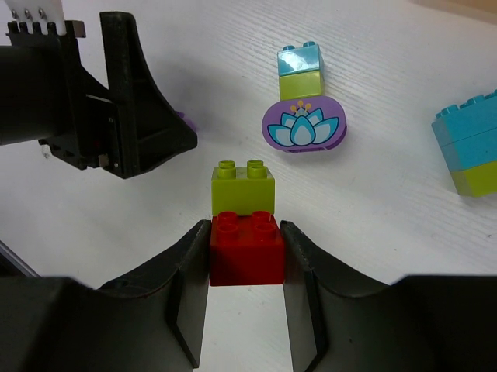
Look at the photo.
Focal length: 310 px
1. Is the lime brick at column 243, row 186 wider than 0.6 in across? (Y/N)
Y.
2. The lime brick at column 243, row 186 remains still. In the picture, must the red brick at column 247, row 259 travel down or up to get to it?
up
